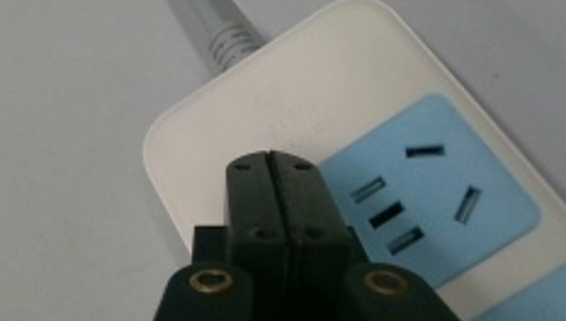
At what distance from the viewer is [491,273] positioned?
10.8 centimetres

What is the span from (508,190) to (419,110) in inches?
0.94

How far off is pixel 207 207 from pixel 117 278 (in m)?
0.047

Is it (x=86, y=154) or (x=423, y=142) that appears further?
(x=86, y=154)

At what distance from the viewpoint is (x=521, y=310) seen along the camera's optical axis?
105 mm

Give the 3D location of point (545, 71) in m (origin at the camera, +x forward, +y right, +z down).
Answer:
(0.147, 0.067, -0.023)

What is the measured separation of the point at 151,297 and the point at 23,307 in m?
0.041

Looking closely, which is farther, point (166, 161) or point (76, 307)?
point (76, 307)

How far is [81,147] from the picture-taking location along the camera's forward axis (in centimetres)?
16.1

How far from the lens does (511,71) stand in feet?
0.486

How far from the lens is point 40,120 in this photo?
0.544 feet

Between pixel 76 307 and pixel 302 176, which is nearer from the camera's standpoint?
pixel 302 176

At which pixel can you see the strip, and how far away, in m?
[474, 193], 0.112 m

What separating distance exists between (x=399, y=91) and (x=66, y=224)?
10.3cm

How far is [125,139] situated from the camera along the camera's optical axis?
159mm

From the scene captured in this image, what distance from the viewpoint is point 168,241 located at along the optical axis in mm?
148

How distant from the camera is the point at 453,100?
0.388 feet

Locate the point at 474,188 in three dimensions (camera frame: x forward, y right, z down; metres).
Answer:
(0.113, 0.038, 0.006)
